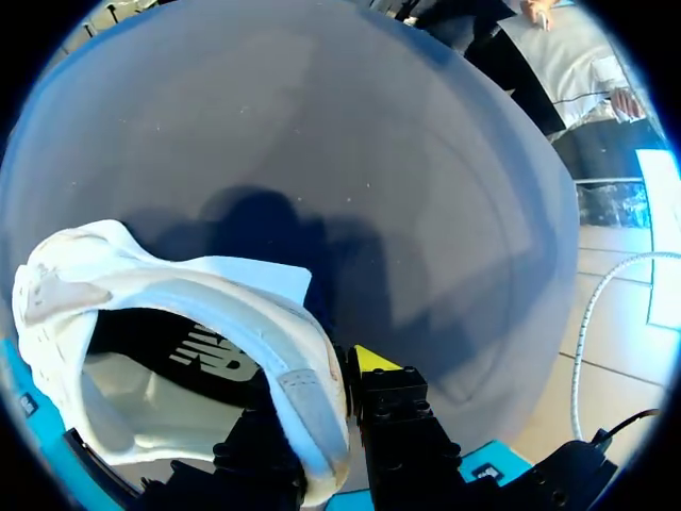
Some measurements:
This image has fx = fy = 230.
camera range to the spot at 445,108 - 181 millimeters
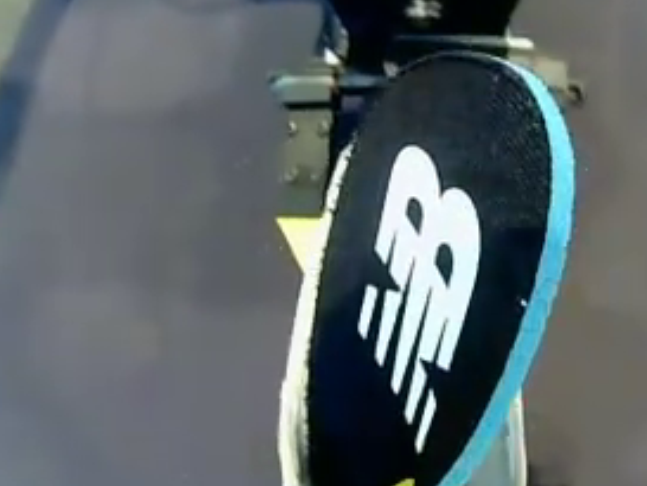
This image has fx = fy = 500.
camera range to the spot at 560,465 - 208 millimeters
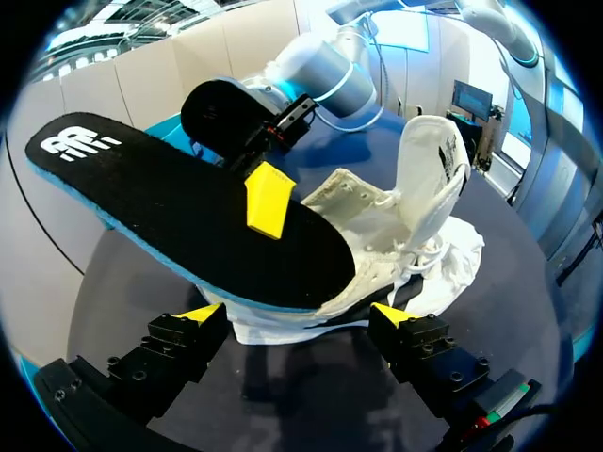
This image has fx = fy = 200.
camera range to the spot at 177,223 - 71 millimeters
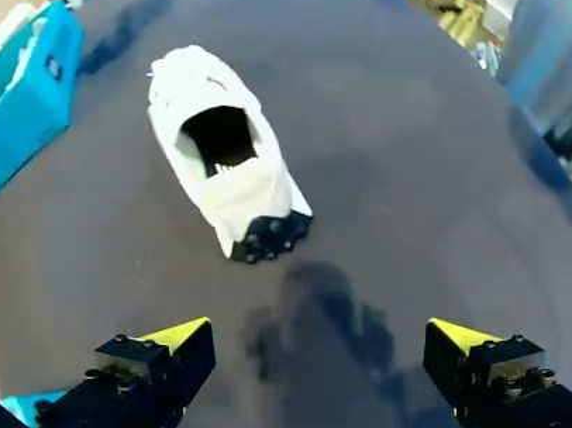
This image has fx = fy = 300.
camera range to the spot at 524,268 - 247 millimeters
